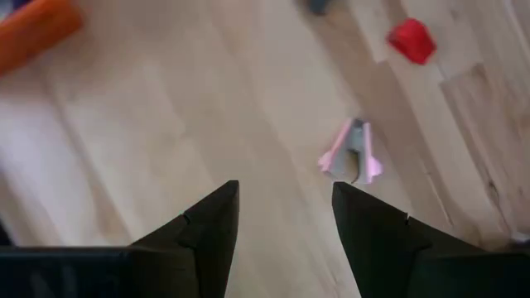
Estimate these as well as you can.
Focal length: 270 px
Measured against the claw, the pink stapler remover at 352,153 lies right.
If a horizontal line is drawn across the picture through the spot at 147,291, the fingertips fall above it.
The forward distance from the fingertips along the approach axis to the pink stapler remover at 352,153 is 0.132 m.
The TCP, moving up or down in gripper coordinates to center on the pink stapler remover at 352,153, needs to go 0.030 m down.
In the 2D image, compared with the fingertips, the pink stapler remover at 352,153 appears higher.
